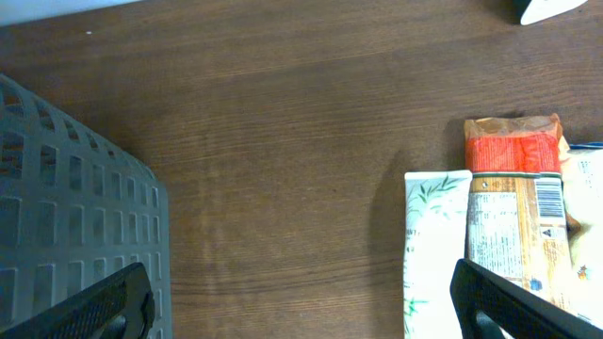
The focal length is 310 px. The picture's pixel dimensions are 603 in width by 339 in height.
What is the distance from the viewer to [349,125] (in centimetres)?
37.5

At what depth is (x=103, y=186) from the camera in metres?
0.24

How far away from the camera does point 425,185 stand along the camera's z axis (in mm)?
309

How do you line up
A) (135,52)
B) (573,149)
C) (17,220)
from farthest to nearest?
(135,52) → (573,149) → (17,220)

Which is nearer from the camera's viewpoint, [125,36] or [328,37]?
[328,37]

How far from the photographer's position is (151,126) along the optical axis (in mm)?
404

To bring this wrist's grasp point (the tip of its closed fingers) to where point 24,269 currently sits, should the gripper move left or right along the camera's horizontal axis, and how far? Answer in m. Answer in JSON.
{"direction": "left", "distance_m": 0.150}

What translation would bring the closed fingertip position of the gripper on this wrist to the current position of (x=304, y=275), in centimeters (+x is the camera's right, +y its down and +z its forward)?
(0.3, 8.5, 24.9)

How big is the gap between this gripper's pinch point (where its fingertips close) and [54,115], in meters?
0.22

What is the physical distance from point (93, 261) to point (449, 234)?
0.998 feet

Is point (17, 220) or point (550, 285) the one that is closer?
point (17, 220)

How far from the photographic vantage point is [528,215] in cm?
29.4

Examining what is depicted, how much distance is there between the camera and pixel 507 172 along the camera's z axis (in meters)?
0.31

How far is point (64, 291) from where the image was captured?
0.19 m

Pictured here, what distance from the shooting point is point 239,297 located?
346mm

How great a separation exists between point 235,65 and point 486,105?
1.052ft

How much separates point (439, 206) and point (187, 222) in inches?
11.23

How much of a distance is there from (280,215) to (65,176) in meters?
0.21

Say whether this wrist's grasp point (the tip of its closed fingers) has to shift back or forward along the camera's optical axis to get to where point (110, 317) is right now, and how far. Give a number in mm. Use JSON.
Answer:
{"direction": "back", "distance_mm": 17}

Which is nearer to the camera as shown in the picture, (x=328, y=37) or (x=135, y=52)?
(x=328, y=37)

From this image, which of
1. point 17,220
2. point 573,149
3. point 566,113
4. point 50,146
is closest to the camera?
point 17,220

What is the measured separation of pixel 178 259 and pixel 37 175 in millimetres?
210

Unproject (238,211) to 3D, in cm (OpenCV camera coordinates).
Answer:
(-7.7, 4.9, 36.7)

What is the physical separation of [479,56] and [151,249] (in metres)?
0.44

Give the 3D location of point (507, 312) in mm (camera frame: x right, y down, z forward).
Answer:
(46, 32, 69)

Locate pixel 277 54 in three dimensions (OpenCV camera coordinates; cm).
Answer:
(-3.4, -15.5, 40.7)

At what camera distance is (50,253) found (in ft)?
0.60
